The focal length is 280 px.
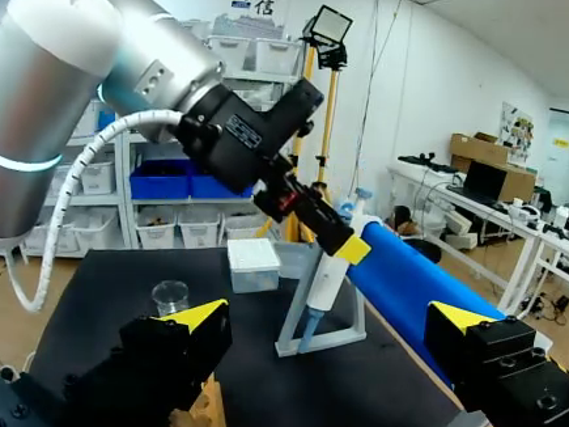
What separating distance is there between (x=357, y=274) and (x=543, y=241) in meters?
1.527

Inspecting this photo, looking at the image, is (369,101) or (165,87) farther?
(369,101)

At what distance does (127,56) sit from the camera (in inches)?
6.28

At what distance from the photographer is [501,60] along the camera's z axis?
2.597 meters

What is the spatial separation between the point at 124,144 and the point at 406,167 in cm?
217.8

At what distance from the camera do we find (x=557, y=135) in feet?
10.366

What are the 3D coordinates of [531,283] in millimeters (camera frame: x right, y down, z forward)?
(2211, 675, 1700)

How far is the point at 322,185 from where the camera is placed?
2090 mm

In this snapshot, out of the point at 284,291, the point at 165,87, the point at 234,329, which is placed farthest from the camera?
the point at 284,291

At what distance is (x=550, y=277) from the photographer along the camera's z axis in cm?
184.3

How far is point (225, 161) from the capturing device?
0.212 metres

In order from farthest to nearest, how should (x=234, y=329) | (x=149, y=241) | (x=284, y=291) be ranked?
(x=149, y=241)
(x=284, y=291)
(x=234, y=329)

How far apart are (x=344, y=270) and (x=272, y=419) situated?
239 mm

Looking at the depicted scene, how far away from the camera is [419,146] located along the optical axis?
2.758 meters

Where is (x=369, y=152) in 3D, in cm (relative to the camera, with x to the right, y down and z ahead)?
(84.7, -61.8, 264.5)

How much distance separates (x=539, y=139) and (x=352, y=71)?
13.940 feet

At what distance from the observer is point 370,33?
2.156m

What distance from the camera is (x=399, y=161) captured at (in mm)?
2244

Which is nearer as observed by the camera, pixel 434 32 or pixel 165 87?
pixel 165 87

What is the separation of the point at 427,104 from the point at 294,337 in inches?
117.76

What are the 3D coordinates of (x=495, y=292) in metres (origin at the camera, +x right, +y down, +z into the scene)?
(1.717, 0.686, 1.734)

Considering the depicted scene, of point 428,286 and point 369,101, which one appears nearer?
point 428,286

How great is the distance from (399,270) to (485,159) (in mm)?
3469
